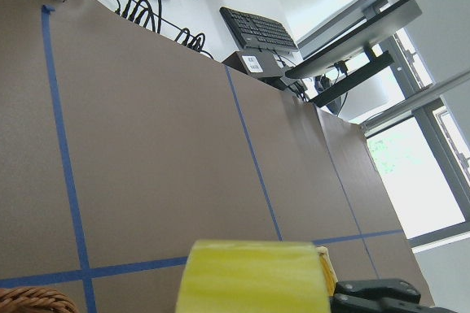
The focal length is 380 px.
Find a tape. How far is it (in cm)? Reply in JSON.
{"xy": [258, 307], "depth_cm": 15.2}
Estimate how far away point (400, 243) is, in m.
1.217
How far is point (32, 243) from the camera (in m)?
0.358
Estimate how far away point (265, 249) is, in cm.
18.5
